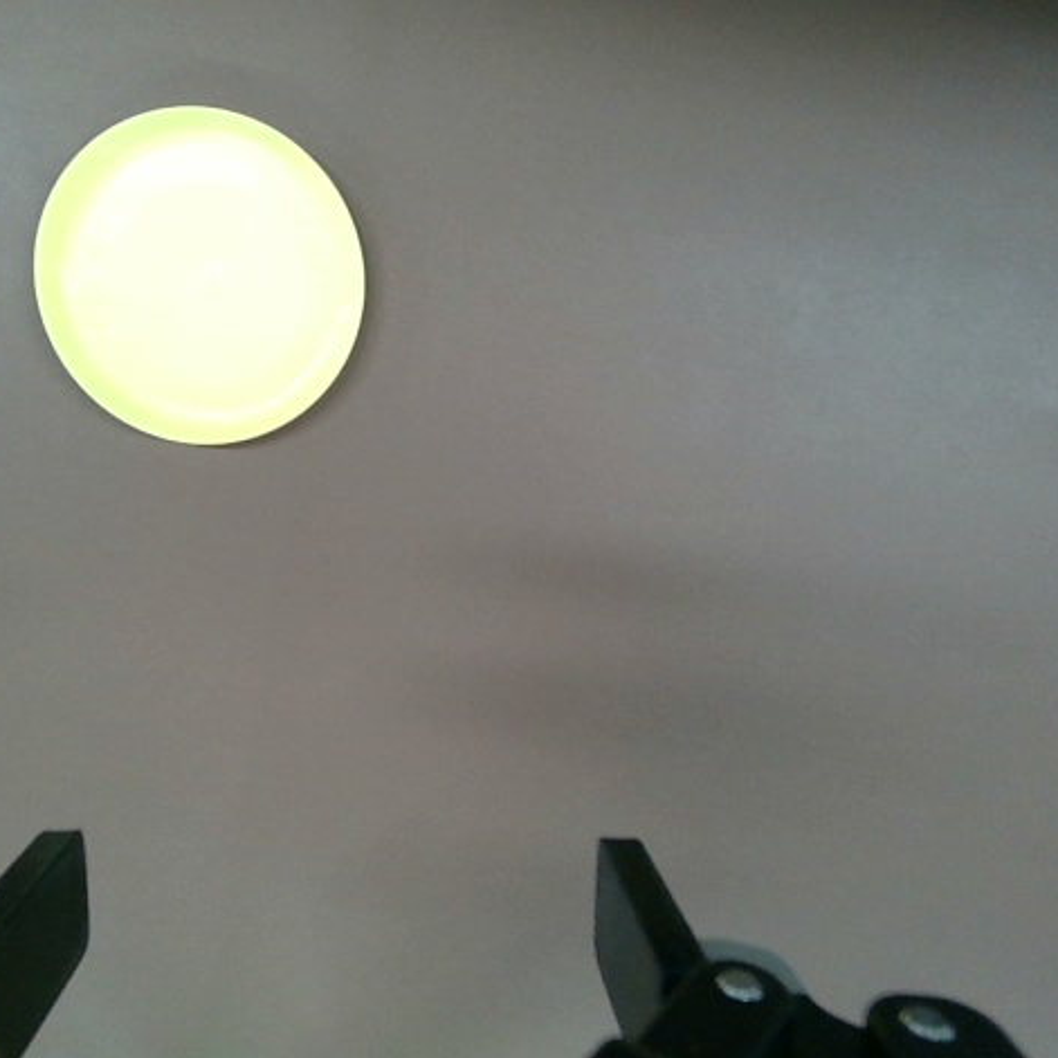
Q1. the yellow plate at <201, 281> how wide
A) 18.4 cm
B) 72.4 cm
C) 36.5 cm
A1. A

